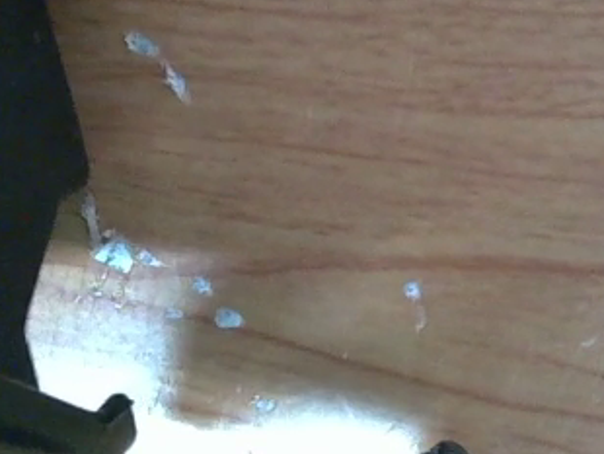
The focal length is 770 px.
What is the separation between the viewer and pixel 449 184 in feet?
0.29

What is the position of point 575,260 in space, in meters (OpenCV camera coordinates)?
(0.031, 0.004, 0.090)

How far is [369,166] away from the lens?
9.1 centimetres

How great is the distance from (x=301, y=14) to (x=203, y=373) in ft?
0.16

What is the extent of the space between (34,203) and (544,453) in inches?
2.70

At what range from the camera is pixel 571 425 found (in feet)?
0.31

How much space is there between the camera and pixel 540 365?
0.307 feet

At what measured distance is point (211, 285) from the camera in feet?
0.33

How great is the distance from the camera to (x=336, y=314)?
0.318ft

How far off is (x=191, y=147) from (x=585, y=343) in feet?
0.17

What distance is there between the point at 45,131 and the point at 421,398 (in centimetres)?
5.6

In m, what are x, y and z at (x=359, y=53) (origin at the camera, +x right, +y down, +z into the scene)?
(0.006, -0.020, 0.088)

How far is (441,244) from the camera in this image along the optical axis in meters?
0.09

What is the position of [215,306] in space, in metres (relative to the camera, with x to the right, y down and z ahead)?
(-0.011, 0.010, 0.100)

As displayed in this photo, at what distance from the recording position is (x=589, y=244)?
8.9 centimetres

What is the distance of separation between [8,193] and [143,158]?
0.02 metres

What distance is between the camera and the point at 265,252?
9.6 centimetres
